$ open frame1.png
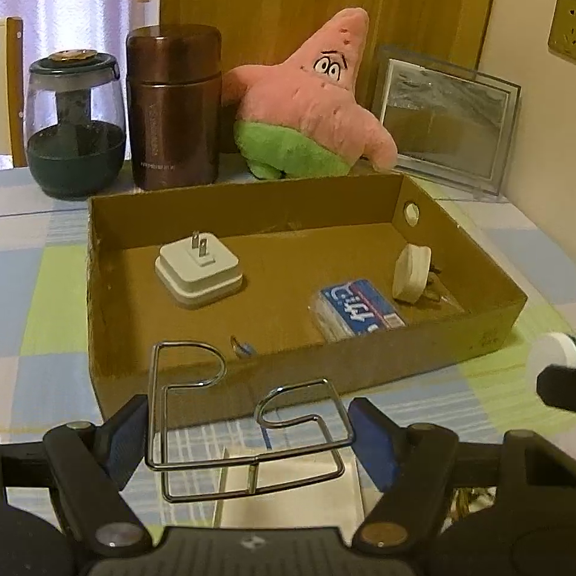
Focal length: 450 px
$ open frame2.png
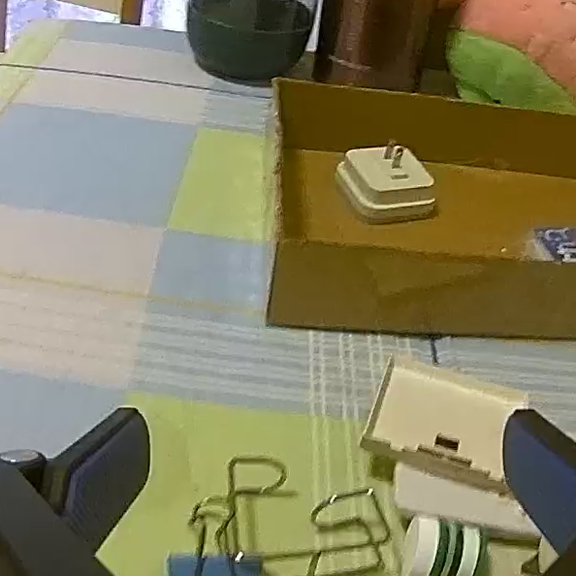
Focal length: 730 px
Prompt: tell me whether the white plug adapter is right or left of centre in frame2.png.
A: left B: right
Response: B

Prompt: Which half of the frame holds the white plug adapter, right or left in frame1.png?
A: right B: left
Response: B

